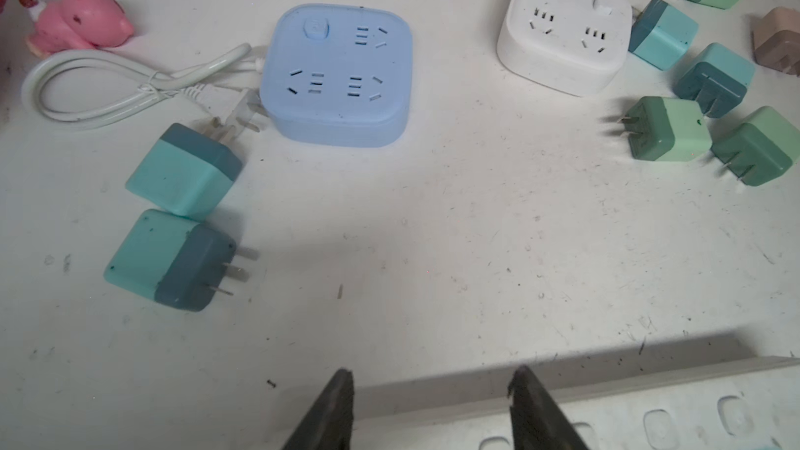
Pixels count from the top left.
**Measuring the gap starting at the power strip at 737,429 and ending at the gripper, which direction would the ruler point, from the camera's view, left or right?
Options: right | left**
left

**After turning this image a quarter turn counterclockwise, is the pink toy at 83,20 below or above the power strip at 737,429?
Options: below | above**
below

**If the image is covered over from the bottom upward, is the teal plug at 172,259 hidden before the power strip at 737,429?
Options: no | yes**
no

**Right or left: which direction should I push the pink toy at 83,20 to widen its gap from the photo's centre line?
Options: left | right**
left

